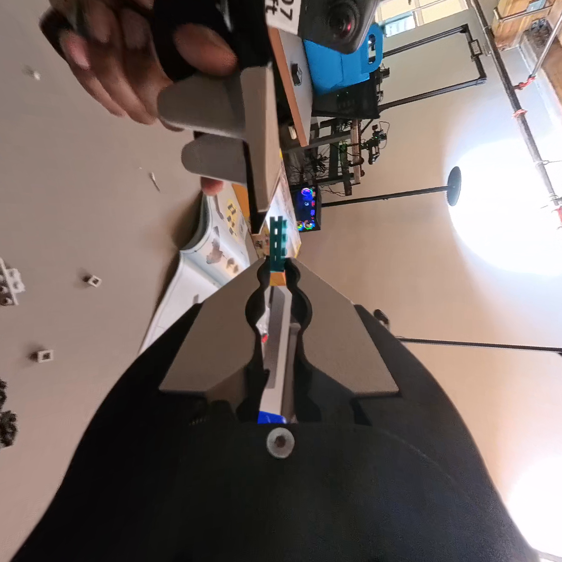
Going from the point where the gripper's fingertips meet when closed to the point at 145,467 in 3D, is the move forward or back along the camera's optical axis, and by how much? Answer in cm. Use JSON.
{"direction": "back", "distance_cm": 10.7}

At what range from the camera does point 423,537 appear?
0.130ft

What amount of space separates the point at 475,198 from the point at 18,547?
3.70 meters

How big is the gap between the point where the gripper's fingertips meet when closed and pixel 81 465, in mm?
123

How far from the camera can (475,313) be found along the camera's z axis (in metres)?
2.33

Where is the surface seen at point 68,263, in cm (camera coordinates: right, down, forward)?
(-17.4, -1.4, 19.3)

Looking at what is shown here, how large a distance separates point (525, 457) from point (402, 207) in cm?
262.5

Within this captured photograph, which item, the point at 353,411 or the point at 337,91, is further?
the point at 337,91

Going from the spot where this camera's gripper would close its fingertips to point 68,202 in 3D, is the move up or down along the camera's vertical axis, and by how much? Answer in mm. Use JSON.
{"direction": "up", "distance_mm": 50}

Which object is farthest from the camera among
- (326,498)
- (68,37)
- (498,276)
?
(498,276)

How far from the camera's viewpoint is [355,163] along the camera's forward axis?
2659 mm

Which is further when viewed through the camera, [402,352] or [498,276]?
[498,276]

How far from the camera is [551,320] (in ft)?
6.94

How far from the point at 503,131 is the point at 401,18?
368.8cm

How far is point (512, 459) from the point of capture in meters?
1.92

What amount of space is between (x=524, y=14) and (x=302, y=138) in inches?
177.74

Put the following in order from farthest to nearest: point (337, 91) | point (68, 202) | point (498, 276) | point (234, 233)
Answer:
point (498, 276), point (337, 91), point (234, 233), point (68, 202)

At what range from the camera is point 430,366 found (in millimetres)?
2299

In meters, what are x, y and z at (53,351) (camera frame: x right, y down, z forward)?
(-0.173, 0.053, 0.179)

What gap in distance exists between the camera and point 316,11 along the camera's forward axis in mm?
162

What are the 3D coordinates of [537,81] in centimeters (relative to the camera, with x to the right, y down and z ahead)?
(325.4, -253.3, 299.4)

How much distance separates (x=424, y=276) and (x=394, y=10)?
570.8 centimetres

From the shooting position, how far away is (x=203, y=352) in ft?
0.24

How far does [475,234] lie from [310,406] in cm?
293.0

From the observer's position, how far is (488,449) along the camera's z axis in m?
1.97

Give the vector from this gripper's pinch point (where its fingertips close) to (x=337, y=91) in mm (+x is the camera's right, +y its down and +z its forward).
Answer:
(292, -961, 1058)

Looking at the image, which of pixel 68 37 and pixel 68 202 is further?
pixel 68 202
